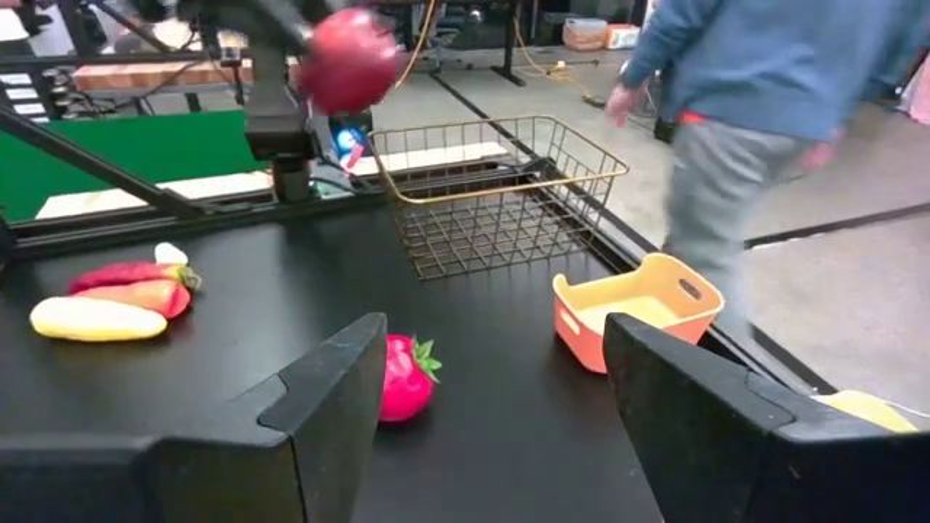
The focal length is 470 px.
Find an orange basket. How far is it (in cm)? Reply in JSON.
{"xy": [660, 292], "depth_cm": 52.3}
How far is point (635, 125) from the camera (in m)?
3.472
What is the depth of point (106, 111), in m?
1.329
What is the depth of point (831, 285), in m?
1.971
